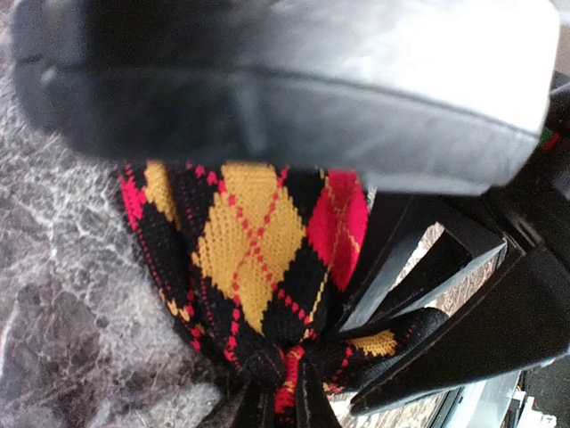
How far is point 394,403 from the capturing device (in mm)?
70

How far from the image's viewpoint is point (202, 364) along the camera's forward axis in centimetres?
8.3

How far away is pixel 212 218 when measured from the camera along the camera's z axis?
0.227ft

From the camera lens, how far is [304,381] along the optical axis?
0.253 feet

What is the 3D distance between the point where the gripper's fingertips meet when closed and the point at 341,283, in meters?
0.037

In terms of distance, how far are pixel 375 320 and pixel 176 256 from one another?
0.075 metres

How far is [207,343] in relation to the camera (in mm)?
80

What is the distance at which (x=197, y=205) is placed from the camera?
0.067 meters

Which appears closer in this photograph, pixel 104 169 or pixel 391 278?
pixel 104 169

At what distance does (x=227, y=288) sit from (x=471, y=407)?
13.11 inches

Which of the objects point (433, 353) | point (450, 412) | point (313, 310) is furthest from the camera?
point (450, 412)

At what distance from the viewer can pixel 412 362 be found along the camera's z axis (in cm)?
6.8

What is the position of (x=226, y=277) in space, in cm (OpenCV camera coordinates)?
(-1.3, 1.6, 7.4)

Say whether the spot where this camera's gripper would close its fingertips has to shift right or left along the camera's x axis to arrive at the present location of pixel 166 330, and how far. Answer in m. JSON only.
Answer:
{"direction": "left", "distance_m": 0.034}

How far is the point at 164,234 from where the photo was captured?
0.227 ft

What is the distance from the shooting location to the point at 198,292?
0.237ft

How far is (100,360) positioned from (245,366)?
0.040 m

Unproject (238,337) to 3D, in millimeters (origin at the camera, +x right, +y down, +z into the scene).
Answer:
(-10, 32, 75)

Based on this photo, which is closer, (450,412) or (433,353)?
(433,353)

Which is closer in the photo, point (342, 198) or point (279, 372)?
point (279, 372)

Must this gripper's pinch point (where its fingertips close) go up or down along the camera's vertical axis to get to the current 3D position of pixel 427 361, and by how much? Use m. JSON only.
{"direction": "up", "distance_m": 0.018}

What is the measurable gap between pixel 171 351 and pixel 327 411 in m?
0.046

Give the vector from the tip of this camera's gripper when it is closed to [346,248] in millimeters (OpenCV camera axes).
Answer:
(22, -42, 12)

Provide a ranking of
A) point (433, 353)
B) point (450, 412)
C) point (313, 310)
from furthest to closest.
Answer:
point (450, 412) > point (313, 310) > point (433, 353)

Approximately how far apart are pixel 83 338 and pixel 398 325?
0.339 ft

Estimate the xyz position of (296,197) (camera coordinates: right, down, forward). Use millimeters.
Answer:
(5, -5, 86)

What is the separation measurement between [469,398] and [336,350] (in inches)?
10.40
